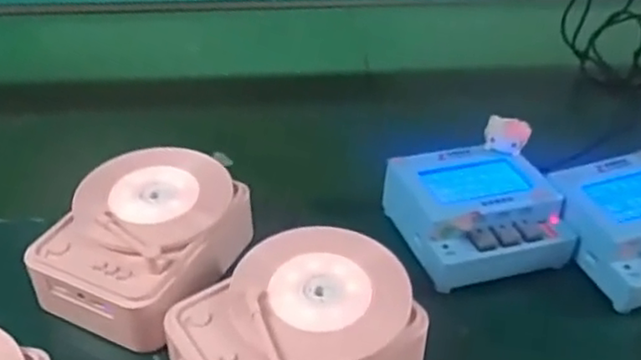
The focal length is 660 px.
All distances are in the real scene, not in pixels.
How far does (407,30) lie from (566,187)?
32.3cm

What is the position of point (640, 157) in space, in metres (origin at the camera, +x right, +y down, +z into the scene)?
(0.233, -0.016, 0.479)

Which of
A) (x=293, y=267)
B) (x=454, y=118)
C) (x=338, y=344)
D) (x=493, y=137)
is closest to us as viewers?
(x=338, y=344)

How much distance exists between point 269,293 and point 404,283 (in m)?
0.08

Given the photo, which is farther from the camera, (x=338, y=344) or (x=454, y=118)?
(x=454, y=118)

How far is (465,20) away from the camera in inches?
28.33

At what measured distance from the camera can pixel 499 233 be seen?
434 millimetres

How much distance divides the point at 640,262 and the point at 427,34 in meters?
0.38

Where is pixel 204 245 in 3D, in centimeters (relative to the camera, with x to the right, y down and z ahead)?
(-7.3, 4.1, 41.6)

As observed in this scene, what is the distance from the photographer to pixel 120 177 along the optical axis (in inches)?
17.67

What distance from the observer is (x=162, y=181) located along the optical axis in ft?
1.48

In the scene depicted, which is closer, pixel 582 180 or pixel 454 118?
pixel 582 180

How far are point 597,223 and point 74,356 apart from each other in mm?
362

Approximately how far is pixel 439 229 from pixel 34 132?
1.669ft

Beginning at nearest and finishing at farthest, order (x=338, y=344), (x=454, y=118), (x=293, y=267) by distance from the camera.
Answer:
1. (x=338, y=344)
2. (x=293, y=267)
3. (x=454, y=118)

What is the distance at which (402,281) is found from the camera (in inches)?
15.00

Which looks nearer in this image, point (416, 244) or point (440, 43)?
point (416, 244)

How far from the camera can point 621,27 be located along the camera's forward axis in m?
0.67

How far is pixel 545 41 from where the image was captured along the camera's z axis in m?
0.71

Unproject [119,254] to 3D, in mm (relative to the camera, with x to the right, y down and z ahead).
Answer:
(-122, 45, 398)

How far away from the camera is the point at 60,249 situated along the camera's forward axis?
40.7cm

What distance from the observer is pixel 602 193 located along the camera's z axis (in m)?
0.45

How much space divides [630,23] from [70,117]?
606 millimetres
